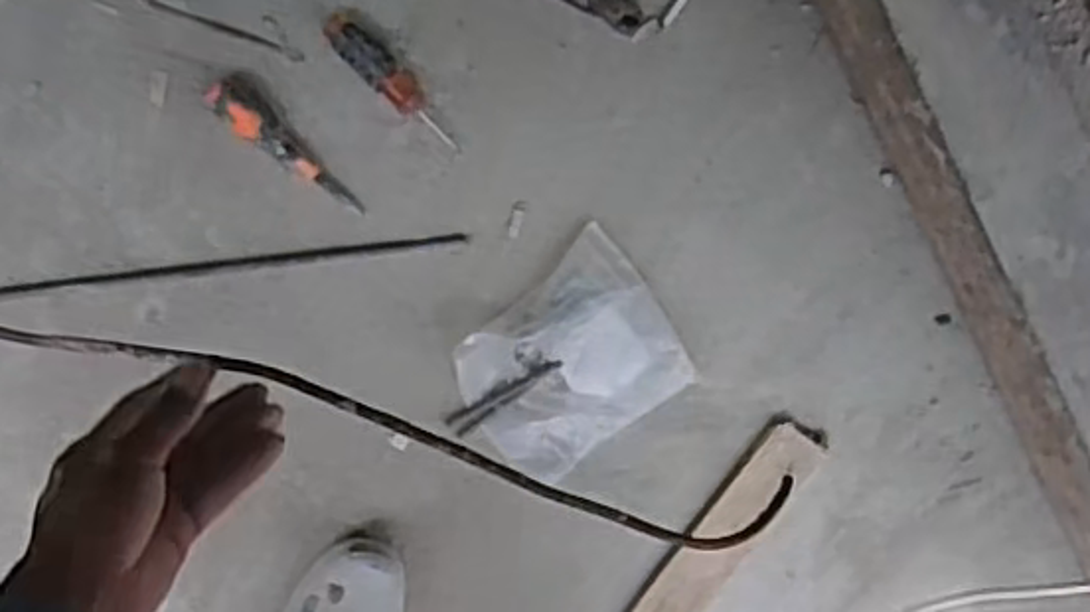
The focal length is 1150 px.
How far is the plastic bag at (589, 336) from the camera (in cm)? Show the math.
Opposite edges: (480, 430), (657, 299)
True size across the line of sight ≈ 20.2 cm
Size in pixels = sqrt((657 - 480)^2 + (430 - 299)^2) = 220 px
Distance from the camera = focal length * true size / size in pixels = 1150 * 20.2 / 220 = 105.6 cm
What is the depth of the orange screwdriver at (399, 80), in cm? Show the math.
Opposite edges: (328, 17), (458, 147)
True size across the line of sight ≈ 16.1 cm
Size in pixels = sqrt((458 - 328)^2 + (147 - 17)^2) = 184 px
Distance from the camera = focal length * true size / size in pixels = 1150 * 16.1 / 184 = 100.6 cm
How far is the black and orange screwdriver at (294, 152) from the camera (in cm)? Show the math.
Opposite edges: (222, 76), (361, 214)
True size across the line of sight ≈ 16.9 cm
Size in pixels = sqrt((361 - 222)^2 + (214 - 76)^2) = 196 px
Distance from the camera = focal length * true size / size in pixels = 1150 * 16.9 / 196 = 99.2 cm
